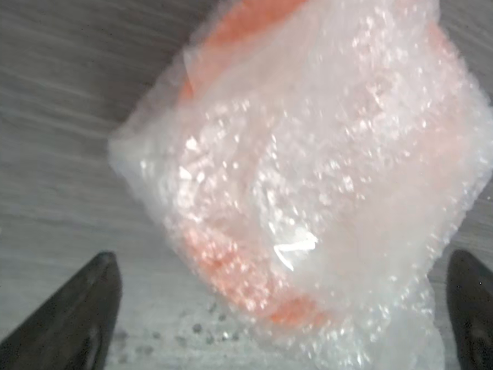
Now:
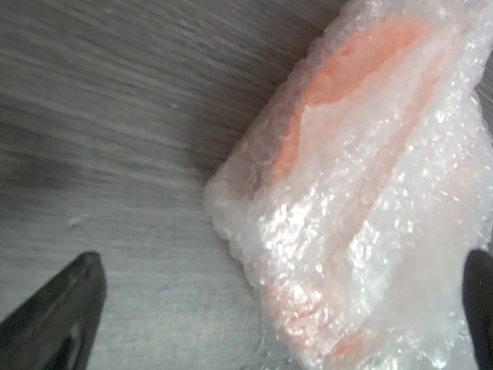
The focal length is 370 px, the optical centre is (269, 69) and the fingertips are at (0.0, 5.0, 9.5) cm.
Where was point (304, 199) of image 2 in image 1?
[196, 139]
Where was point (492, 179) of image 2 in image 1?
[483, 142]
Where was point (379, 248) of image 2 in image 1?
[296, 198]
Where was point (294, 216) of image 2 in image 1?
[184, 156]
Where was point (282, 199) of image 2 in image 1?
[170, 139]
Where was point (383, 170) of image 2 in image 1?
[293, 115]
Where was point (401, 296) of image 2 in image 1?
[346, 259]
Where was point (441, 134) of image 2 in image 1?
[383, 84]
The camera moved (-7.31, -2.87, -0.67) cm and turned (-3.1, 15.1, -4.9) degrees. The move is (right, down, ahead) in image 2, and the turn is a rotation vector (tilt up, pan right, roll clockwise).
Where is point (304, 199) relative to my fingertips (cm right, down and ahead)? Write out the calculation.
Same point in image 1: (196, 139)
Lens distortion: small
Without the rotation = (196, 139) rotated by (3.1, -15.1, 4.9) degrees = (82, 113)
Parallax in x = 82 - 304 = -222 px
Pixels from centre = 82 - 269 = -187 px
Depth = (focal length * move right - pixels from centre * move ahead) / parallax = (370 * (-7.31) - (-187) * (-0.67)) / (-222) = (-2704.7 - 125.29) / (-222) = -2829.99 / (-222) = 12.7 cm
Right of the camera ~ 1.2 cm
Down from the camera ~ 4.2 cm
Offset = (right, down, depth) - fingertips = (1.2, 4.2, 12.7) - (0.0, 5.0, 9.5) = (1.2, -0.8, 3.2) cm
Would the fingertips close on that exact spot? no
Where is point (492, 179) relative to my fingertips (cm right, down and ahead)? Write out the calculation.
Same point in image 1: (483, 142)
Lens distortion: small
Without the rotation = (483, 142) rotated by (3.1, -15.1, 4.9) degrees = (361, 127)
Parallax in x = 361 - 492 = -131 px
Pixels from centre = 361 - 269 = 92 px
Depth = (focal length * move right - pixels from centre * move ahead) / parallax = (370 * (-7.31) - 92 * (-0.67)) / (-131) = (-2704.7 - (-61.64)) / (-131) = -2643.06 / (-131) = 20.2 cm
Right of the camera ~ 12.2 cm
Down from the camera ~ 5.7 cm
Offset = (right, down, depth) - fingertips = (12.2, 5.7, 20.2) - (0.0, 5.0, 9.5) = (12.2, 0.7, 10.7) cm
Would the fingertips close on that exact spot? no
